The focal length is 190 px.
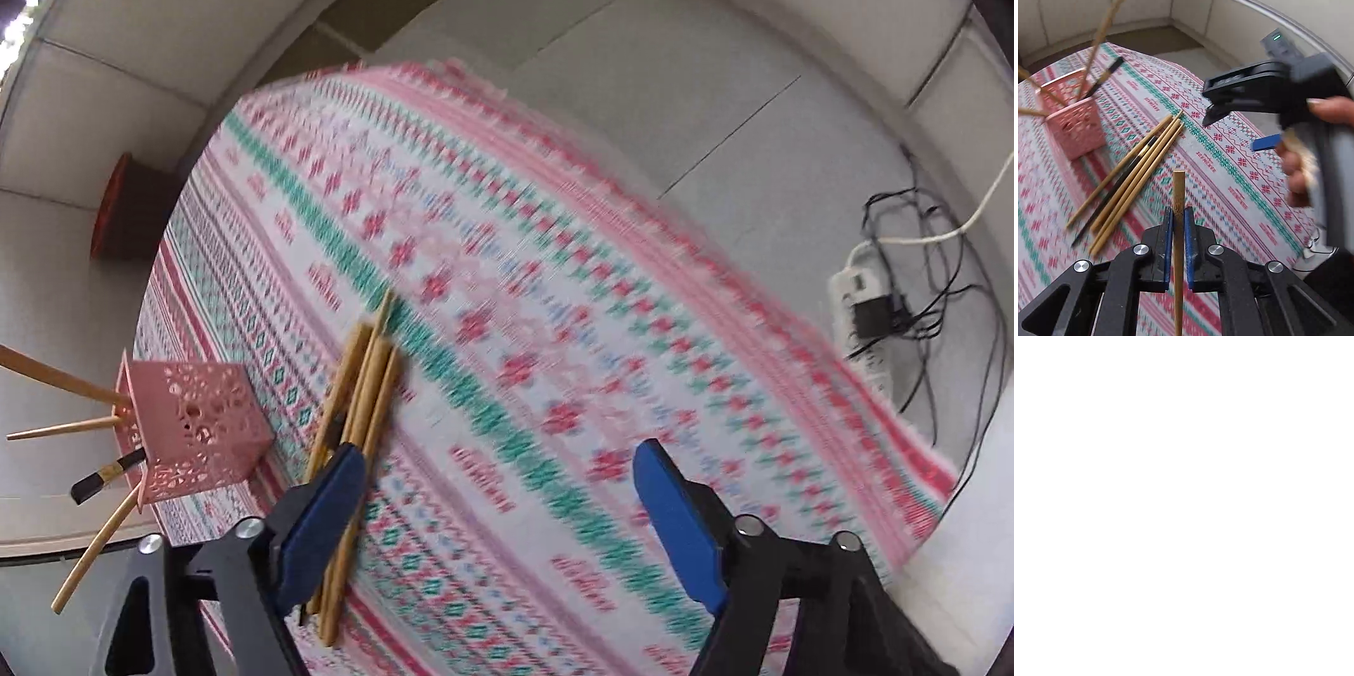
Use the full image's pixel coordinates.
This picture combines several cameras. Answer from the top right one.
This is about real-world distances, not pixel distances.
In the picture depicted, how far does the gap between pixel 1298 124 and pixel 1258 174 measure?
166 millimetres

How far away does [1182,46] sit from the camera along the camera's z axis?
93.9cm

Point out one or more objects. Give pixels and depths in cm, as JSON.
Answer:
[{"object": "pink basket", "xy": [1077, 124], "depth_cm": 20.5}]

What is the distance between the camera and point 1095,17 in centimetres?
74.6

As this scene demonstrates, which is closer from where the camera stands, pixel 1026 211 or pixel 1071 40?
pixel 1026 211

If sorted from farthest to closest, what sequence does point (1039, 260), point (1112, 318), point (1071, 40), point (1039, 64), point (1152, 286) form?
point (1071, 40) > point (1039, 64) > point (1039, 260) > point (1152, 286) > point (1112, 318)

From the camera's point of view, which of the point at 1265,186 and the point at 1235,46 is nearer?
the point at 1265,186

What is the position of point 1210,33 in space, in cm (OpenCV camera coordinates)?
(13.4, -71.5, 83.8)

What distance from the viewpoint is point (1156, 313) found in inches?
6.96

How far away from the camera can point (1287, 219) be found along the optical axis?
261 mm

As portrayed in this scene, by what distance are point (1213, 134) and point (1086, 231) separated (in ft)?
0.80

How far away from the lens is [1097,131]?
23.7 centimetres

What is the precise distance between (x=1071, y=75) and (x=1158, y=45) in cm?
90.9

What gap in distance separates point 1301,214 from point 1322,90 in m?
0.24

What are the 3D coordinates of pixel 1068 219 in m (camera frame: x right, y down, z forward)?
(-0.153, 0.069, 0.211)

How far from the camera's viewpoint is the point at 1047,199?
0.709 ft

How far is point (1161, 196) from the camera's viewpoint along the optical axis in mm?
249

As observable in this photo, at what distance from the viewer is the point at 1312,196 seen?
0.358 ft
